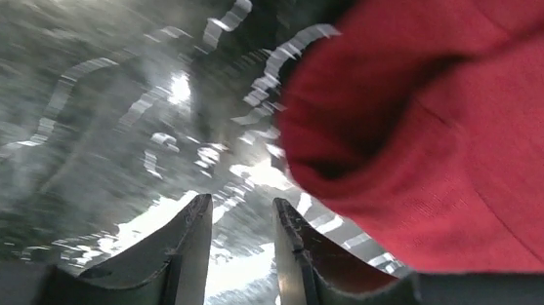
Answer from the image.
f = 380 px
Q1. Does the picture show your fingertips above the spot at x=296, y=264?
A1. Yes.

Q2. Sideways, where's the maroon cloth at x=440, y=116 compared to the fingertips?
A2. I'd say 6.5 cm right.

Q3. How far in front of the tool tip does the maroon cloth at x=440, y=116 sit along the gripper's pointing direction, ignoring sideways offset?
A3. Roughly 0.9 cm.

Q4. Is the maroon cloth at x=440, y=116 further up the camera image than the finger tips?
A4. Yes.

